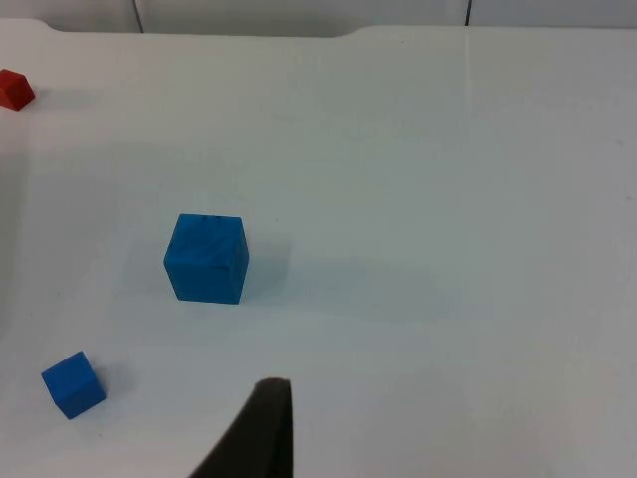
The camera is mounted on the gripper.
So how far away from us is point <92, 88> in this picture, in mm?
Around 666mm
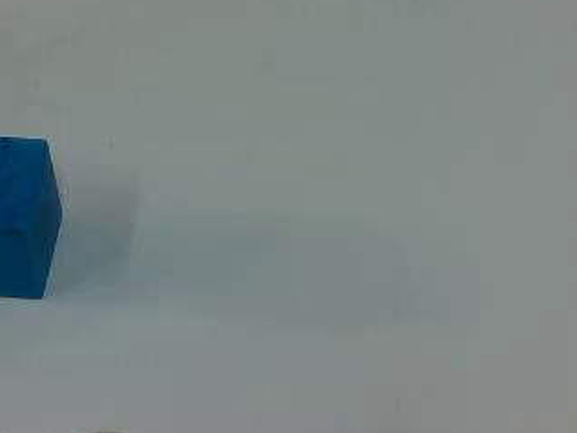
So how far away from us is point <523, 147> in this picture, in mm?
Around 528mm
